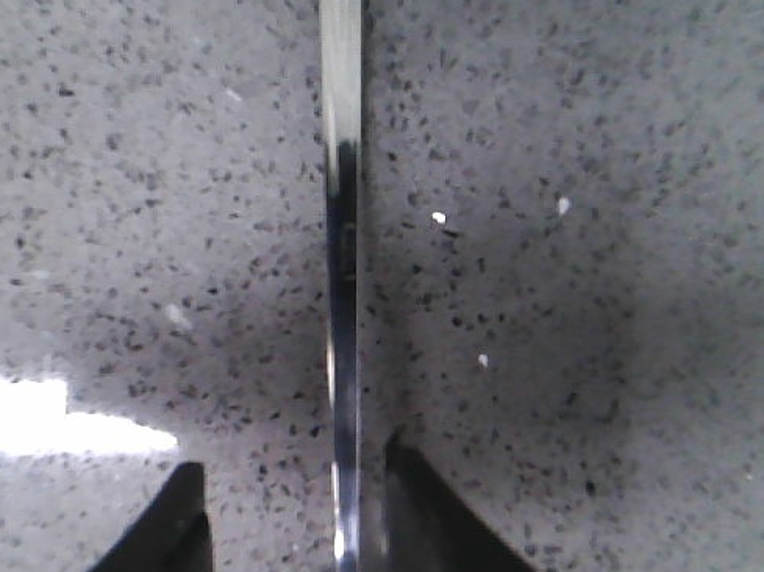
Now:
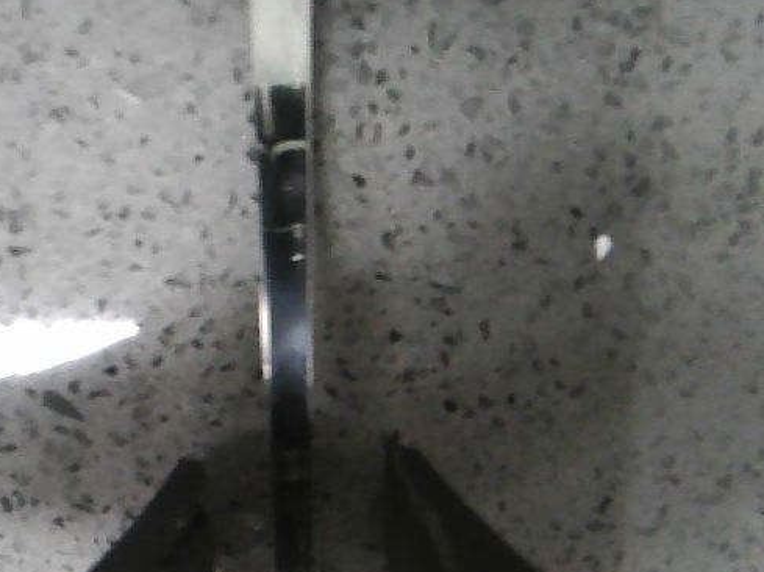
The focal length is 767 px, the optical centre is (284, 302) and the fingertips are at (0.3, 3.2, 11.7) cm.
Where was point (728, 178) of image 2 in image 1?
[650, 159]
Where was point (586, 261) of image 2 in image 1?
[552, 216]
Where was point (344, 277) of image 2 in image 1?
[381, 225]
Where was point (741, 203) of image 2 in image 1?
[659, 177]
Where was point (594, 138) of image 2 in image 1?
[555, 129]
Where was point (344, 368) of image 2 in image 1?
[380, 292]
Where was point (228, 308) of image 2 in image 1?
[298, 246]
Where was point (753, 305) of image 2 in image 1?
[673, 250]
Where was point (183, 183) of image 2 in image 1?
[269, 156]
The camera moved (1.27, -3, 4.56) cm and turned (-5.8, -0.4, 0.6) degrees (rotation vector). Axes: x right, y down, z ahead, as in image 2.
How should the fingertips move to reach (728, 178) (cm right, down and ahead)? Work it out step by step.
Match in image 1: (650, 159)
Lens distortion: small
Without the rotation = (650, 159) rotated by (5.8, 0.4, -0.6) degrees = (664, 72)
Shift in y = 72 - 178 = -106 px
Pixels from centre = 72 - 302 = -230 px
Depth = (focal length × move down - pixels from centre × move ahead) / shift = (767 × (-3) - (-230) × 4.56) / (-106) = (-2301 - (-1048.8)) / (-106) = -1252.2 / (-106) = 11.8 cm
Right of the camera = (x - centre x) × depth / focal length = (728 - 284) × 11.8 / 767 = 6.8 cm
Down from the camera = (y - centre y) × depth / focal length = (178 - 302) × 11.8 / 767 = -1.9 cm
Offset = (right, down, depth) - fingertips = (6.8, -1.9, 11.8) - (0.3, 3.2, 11.7) = (6.5, -5.1, 0.1) cm
Is that point where the fingertips would close? no
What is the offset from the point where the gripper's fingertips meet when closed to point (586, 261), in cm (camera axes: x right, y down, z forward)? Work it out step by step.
Match in image 1: (552, 216)
Lens distortion: small
Without the rotation = (552, 216) rotated by (5.8, 0.4, -0.6) degrees = (561, 133)
Shift in y = 133 - 261 = -128 px
Pixels from centre = 133 - 302 = -169 px
Depth = (focal length × move down - pixels from centre × move ahead) / shift = (767 × (-3) - (-169) × 4.56) / (-128) = (-2301 - (-770.64)) / (-128) = -1530.36 / (-128) = 12.0 cm
Right of the camera = (x - centre x) × depth / focal length = (586 - 284) × 12.0 / 767 = 4.7 cm
Down from the camera = (y - centre y) × depth / focal length = (261 - 302) × 12.0 / 767 = -0.6 cm
Offset = (right, down, depth) - fingertips = (4.7, -0.6, 12.0) - (0.3, 3.2, 11.7) = (4.4, -3.8, 0.3) cm
Is that point where the fingertips would close? no
